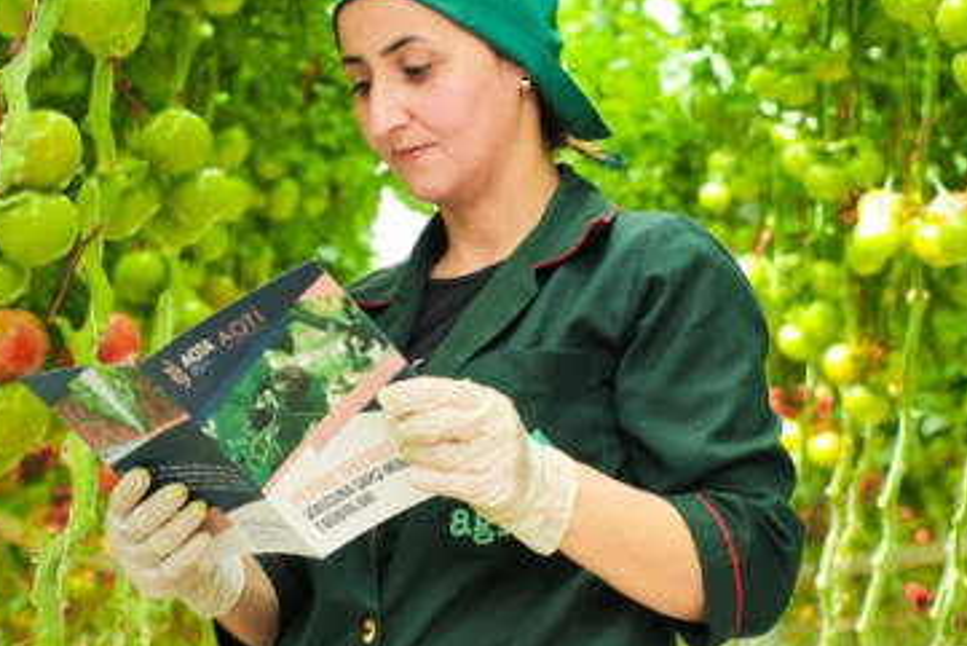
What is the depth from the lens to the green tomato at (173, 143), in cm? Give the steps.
Edge pixels: (135, 143), (213, 143)
True size across the view ≈ 5.6 cm
Apparent size = 213 - 135 = 78 px
Focal length ≈ 1640 px
Depth = focal length × true size / apparent size = 1640 × 5.6 / 78 = 117.7 cm
